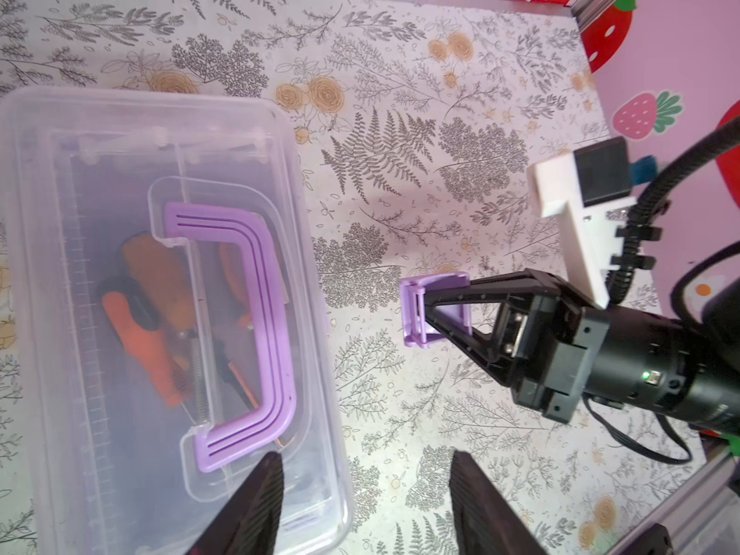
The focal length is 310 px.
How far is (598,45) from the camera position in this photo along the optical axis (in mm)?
573

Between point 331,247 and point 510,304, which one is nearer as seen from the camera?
point 510,304

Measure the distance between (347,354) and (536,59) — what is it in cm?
49.9

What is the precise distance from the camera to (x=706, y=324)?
16.7cm

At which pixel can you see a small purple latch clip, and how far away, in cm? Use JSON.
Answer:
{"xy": [418, 311], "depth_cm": 22.7}

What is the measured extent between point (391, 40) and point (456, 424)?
1.433 ft

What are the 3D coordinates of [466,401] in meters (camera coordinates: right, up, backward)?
(0.112, -0.135, -0.353)

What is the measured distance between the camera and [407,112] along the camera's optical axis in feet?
1.26

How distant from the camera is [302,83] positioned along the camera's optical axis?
1.126 feet

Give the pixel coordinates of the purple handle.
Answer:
[270, 335]

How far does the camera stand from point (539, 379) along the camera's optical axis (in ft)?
0.58

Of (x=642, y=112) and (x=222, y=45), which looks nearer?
(x=222, y=45)

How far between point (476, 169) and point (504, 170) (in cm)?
4.8

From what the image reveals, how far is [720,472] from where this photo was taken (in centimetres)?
48.3

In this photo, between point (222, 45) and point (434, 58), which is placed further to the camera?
point (434, 58)

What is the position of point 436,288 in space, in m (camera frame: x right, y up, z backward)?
(0.049, -0.009, -0.229)

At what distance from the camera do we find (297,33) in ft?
1.15

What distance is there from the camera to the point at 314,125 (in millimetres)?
340

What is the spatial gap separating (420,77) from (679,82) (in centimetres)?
41.7
